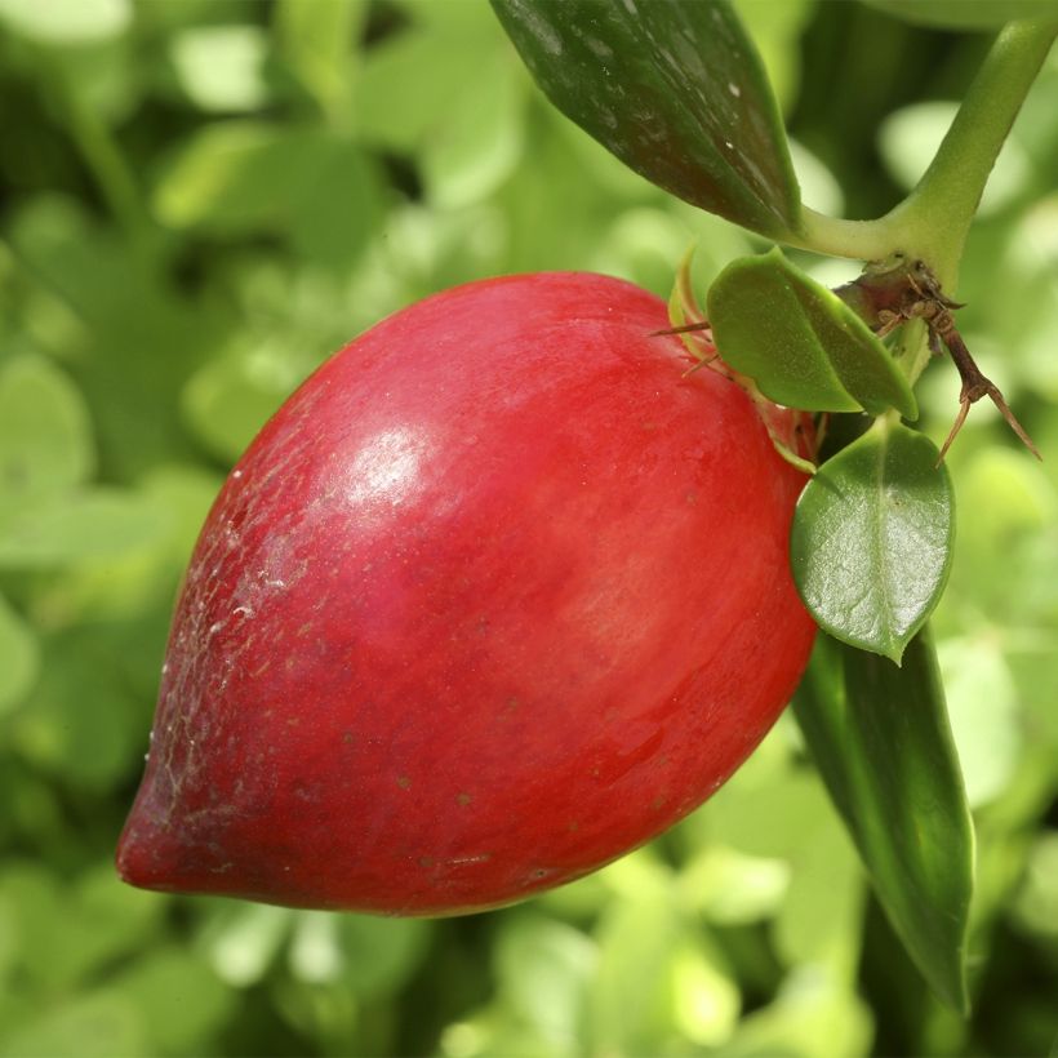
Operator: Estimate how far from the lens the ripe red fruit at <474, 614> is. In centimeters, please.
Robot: Approximately 13.5 centimeters.
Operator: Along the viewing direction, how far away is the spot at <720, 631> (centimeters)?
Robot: Approximately 14.1 centimeters.
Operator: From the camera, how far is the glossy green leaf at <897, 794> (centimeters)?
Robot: Approximately 15.4 centimeters.
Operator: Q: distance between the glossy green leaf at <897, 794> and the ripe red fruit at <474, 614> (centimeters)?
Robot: Approximately 3.5 centimeters.
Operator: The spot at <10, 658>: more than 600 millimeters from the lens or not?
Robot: No.
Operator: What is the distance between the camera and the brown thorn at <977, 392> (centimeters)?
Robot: Approximately 14.2 centimeters.
